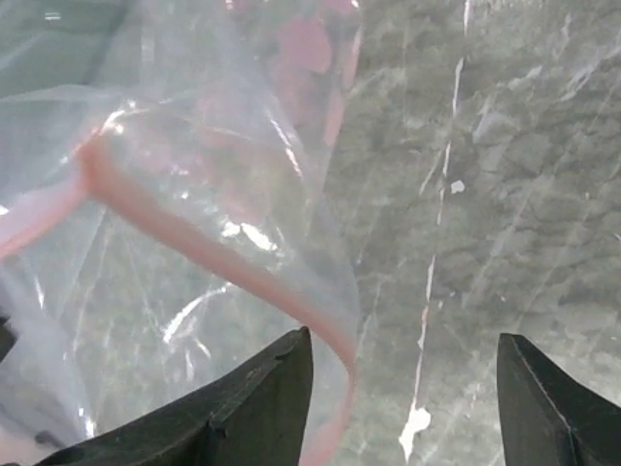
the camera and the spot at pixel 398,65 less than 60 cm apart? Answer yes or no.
Yes
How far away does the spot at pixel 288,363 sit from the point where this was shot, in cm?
Around 12.7 cm
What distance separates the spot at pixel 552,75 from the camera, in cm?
Around 26.6 cm
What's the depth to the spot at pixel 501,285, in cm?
Around 28.6 cm
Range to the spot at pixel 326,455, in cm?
Around 37.3 cm
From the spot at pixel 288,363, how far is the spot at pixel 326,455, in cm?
Around 26.9 cm
